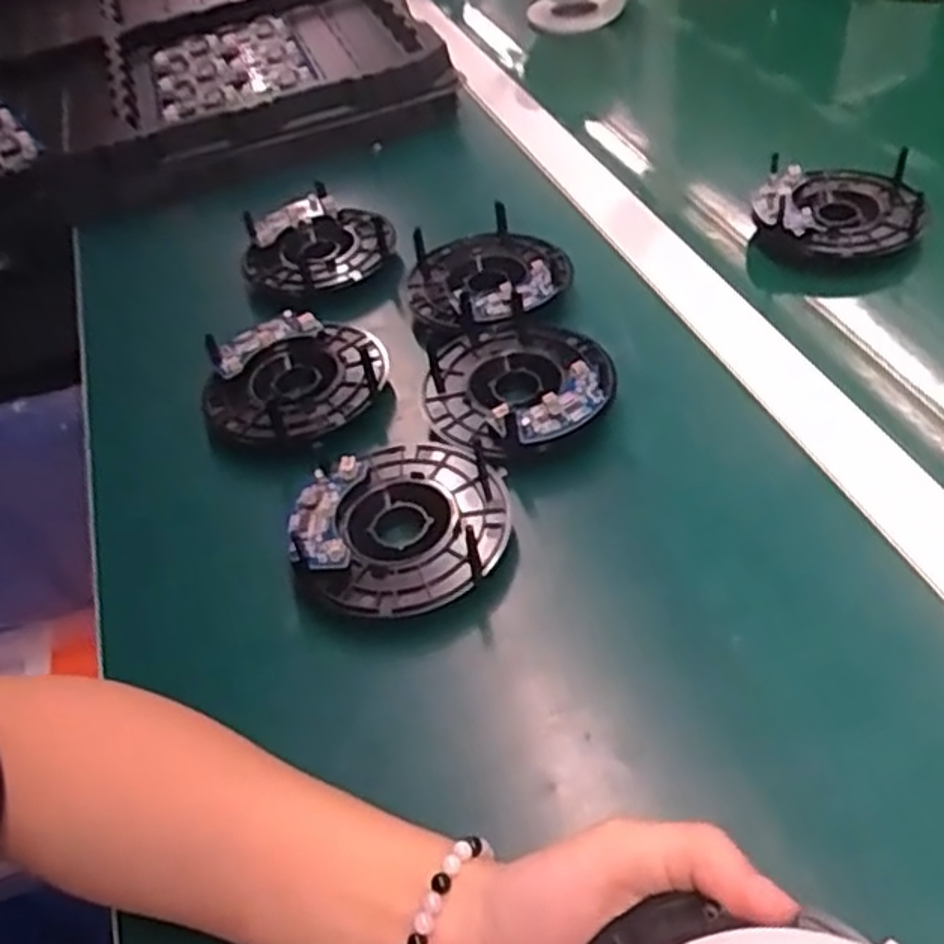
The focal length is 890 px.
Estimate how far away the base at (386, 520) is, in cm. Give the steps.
Edges: (286, 530), (513, 530)
True size ≈ 10.6 cm
Size in the image = 513 - 286 = 227 px
Depth = focal length · true size / size in the image = 890 · 10.6 / 227 = 41.6 cm
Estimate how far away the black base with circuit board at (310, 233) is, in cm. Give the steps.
Edges: (248, 243), (397, 243)
True size ≈ 9.9 cm
Size in the image = 397 - 248 = 149 px
Depth = focal length · true size / size in the image = 890 · 9.9 / 149 = 59.1 cm
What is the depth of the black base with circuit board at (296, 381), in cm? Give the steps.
Edges: (206, 380), (389, 380)
True size ≈ 10.0 cm
Size in the image = 389 - 206 = 183 px
Depth = focal length · true size / size in the image = 890 · 10.0 / 183 = 48.6 cm
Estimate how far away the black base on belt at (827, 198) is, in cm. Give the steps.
Edges: (751, 211), (925, 202)
True size ≈ 11.1 cm
Size in the image = √((925 - 751)² + (211 - 202)²) = 174 px
Depth = focal length · true size / size in the image = 890 · 11.1 / 174 = 56.8 cm
